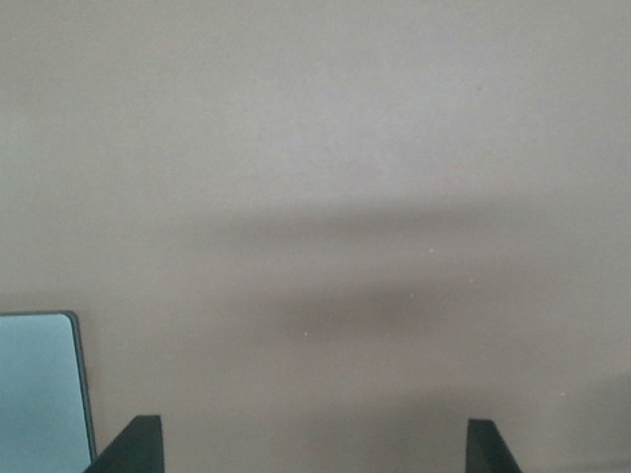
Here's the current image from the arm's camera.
the point at (530, 466) z distance from camera:
52.0 centimeters
direct distance the laptop at (3, 408)–the point at (56, 456):
7.2 centimeters
camera depth of the laptop at (3, 408):
54.3 centimeters
